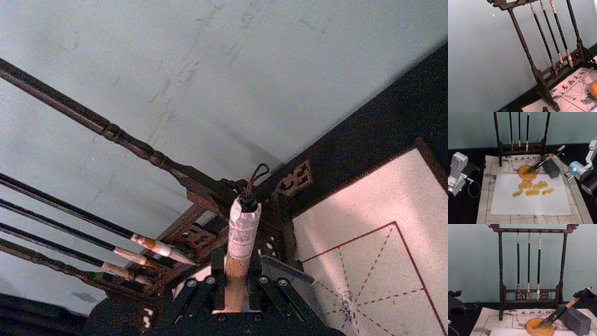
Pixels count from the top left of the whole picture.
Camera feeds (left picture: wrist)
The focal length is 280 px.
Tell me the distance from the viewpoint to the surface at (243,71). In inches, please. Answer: 11.5 in
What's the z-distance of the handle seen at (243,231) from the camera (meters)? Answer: 0.136 m
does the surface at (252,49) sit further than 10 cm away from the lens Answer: yep
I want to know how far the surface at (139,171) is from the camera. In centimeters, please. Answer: 41.2 cm
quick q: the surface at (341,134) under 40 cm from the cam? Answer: yep
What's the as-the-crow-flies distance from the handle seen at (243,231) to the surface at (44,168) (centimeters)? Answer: 40.2 cm
